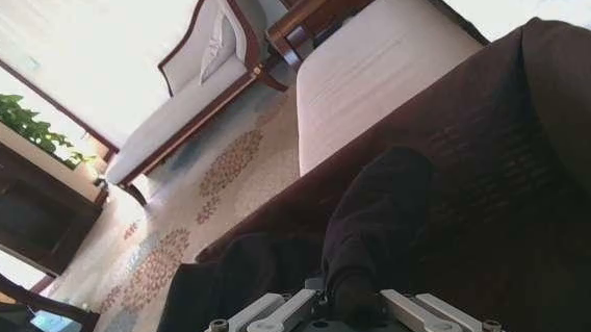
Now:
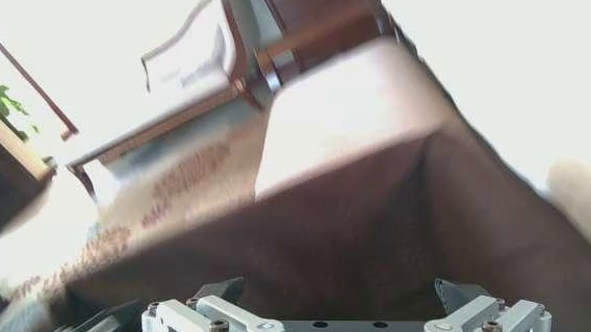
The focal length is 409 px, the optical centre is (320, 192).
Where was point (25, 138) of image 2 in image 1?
[73, 167]
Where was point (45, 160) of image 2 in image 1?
[95, 183]
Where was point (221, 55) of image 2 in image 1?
[231, 44]
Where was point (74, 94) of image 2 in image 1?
[105, 115]
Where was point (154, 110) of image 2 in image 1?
[182, 113]
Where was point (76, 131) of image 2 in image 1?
[117, 150]
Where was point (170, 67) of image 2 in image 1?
[186, 68]
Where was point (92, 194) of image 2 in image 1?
[144, 205]
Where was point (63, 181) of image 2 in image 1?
[116, 199]
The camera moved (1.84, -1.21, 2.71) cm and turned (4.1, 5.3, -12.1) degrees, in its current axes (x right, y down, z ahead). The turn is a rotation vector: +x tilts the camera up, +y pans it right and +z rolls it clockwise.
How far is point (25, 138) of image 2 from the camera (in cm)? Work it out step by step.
In image 1: (73, 167)
Lens distortion: small
Corrected for the turn = (73, 167) rotated by (-4.1, -5.3, 12.1) degrees = (29, 137)
Shift in x = 29 - 25 = 4 px, too small to triangulate
Estimated depth ≈ 415.6 cm
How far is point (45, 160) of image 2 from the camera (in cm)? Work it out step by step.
In image 1: (95, 183)
Lens distortion: small
Corrected for the turn = (95, 183) rotated by (-4.1, -5.3, 12.1) degrees = (48, 159)
Shift in x = 48 - 45 = 3 px, too small to triangulate
Estimated depth ≈ 418.7 cm
